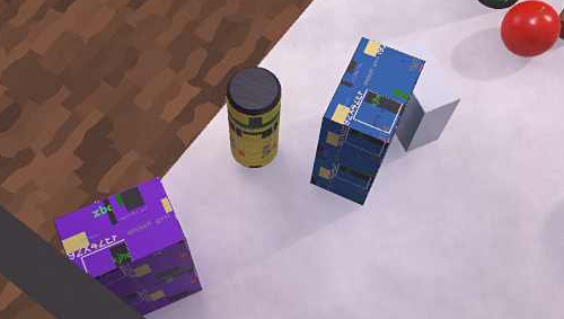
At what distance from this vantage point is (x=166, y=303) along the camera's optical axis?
2.293 feet

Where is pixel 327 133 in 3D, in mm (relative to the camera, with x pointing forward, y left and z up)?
(647, -42, 24)

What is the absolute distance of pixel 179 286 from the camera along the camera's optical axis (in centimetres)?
66.5

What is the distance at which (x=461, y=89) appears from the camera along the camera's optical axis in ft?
2.695

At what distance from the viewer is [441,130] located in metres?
0.770

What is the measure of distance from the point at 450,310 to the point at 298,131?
0.833ft

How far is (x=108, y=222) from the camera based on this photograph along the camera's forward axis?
555 millimetres

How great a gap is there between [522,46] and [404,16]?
14.2cm

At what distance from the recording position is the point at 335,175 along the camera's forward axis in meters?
0.720

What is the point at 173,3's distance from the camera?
185.5 cm

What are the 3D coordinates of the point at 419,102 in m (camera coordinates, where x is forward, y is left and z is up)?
(0.705, -0.136, 0.057)

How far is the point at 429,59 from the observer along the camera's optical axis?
0.725 metres
